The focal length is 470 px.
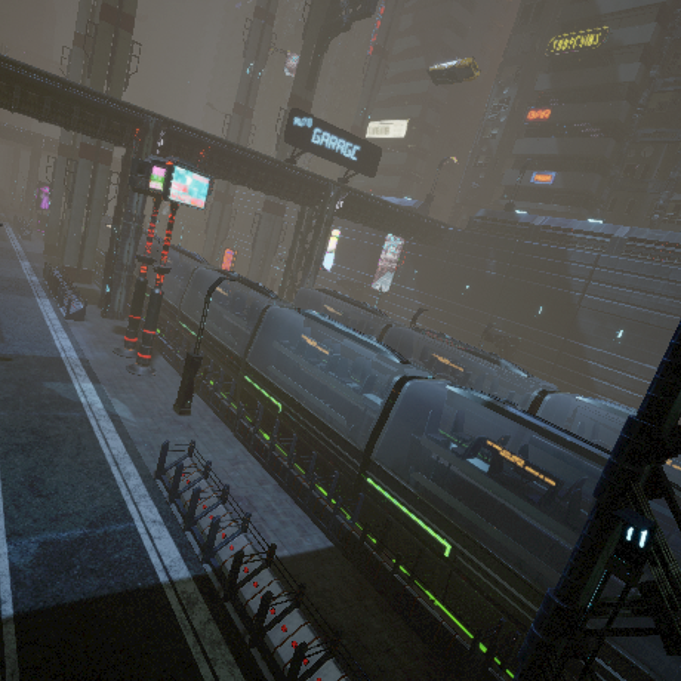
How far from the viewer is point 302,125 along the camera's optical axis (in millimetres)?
28911

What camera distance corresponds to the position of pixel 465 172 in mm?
57937

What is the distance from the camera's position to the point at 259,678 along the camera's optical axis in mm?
8534

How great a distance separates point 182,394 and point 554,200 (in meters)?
41.9

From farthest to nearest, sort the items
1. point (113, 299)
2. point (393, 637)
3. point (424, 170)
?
1. point (424, 170)
2. point (113, 299)
3. point (393, 637)

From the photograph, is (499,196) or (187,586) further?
(499,196)

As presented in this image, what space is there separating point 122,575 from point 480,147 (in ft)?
184

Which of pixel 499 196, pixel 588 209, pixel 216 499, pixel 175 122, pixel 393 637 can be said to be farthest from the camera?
pixel 499 196

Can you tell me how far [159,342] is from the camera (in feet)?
81.6

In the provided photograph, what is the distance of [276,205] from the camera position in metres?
43.6

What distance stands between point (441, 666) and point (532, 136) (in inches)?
1978

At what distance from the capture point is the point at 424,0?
2552 inches

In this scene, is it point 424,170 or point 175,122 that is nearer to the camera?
point 175,122

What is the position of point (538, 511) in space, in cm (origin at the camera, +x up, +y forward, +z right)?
(-381, 1102, 433)

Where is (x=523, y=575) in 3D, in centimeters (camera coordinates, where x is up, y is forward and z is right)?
(-520, 1090, 398)

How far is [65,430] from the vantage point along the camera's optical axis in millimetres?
14472

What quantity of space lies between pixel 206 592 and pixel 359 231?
4556 cm

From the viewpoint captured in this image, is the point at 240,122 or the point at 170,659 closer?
the point at 170,659

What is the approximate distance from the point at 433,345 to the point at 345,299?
1787cm

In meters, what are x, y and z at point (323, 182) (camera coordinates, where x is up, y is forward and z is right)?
(11.14, 33.77, -1.36)

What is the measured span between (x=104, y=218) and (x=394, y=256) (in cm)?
2955

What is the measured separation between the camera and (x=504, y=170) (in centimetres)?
5437

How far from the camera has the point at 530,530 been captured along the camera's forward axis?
13.5 meters
